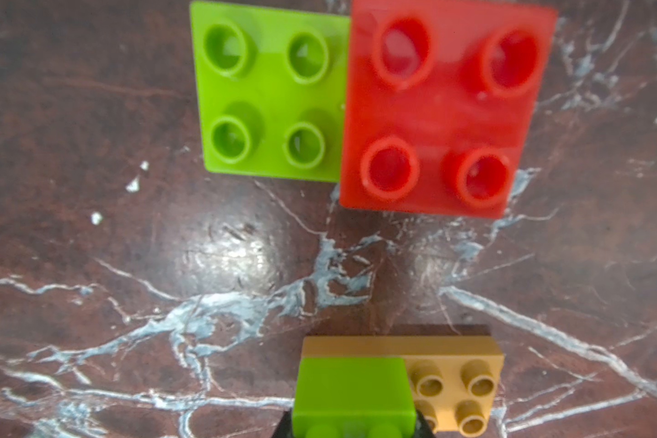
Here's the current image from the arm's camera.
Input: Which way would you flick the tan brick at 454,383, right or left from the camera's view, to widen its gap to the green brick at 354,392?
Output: Right.
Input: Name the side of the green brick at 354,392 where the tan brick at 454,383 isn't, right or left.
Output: Left.
